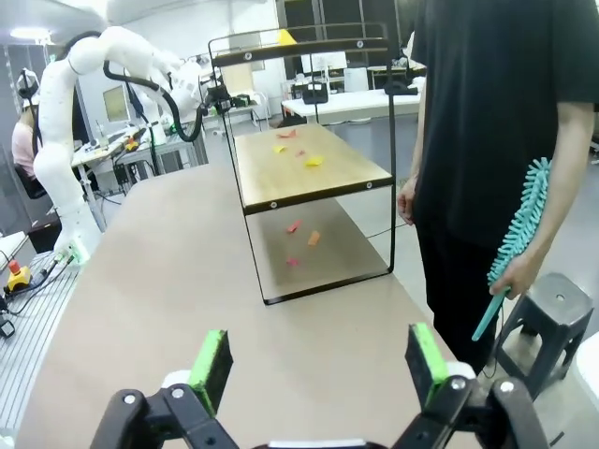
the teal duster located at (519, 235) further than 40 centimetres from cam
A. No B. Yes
B

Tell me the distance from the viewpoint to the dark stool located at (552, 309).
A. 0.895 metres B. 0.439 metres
A

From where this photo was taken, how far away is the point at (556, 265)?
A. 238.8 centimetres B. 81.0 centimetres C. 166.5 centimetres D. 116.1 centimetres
C

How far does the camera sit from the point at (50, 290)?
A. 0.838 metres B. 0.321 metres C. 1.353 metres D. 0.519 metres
A

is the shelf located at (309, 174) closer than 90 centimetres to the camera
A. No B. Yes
B

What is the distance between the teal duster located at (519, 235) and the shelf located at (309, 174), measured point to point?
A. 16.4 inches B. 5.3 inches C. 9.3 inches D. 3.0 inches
A

